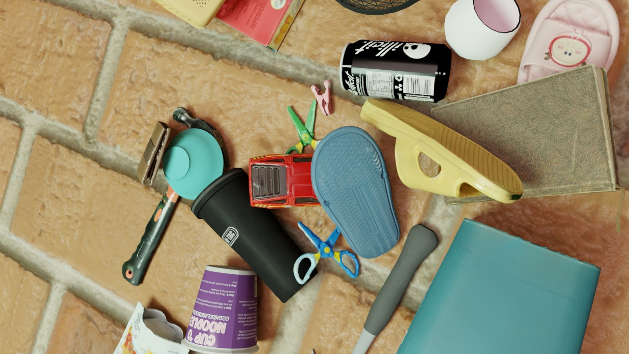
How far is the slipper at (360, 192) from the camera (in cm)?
63.8
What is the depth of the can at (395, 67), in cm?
64.7
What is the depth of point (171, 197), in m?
0.795
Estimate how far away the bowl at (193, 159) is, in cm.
75.0
